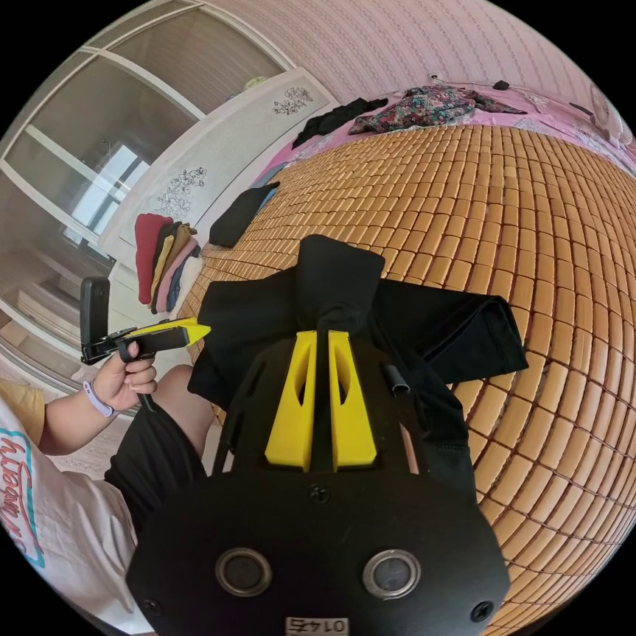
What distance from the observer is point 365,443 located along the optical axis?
0.058 m

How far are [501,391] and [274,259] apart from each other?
0.394 m

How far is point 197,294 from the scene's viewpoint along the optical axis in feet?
2.039

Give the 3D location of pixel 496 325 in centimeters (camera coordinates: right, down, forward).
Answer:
(14.7, 0.3, 13.3)

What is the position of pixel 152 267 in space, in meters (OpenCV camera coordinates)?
(-0.595, -0.192, 0.603)

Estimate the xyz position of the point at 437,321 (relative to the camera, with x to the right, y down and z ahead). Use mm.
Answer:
(105, 2, 164)

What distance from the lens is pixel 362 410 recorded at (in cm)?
6.9

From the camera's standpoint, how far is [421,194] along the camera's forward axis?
0.846ft

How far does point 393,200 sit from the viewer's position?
284 mm

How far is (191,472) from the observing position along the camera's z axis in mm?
279

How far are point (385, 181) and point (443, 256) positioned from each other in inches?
8.56

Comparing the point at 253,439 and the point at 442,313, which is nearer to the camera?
the point at 253,439

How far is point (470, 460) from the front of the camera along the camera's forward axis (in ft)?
0.321

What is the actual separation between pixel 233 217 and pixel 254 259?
343mm

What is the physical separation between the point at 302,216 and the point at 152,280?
2.009ft

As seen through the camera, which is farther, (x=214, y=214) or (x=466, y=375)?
(x=214, y=214)

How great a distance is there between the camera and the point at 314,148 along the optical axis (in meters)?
0.751

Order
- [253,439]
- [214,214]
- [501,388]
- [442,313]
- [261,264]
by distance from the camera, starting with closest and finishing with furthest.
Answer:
[253,439]
[501,388]
[442,313]
[261,264]
[214,214]

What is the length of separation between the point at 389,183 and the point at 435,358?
0.311 meters

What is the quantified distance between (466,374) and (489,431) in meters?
0.049

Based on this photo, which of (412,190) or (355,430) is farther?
(412,190)

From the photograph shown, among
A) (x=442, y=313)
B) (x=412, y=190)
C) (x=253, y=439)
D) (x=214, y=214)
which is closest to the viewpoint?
(x=253, y=439)

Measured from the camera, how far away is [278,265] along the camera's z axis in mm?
368
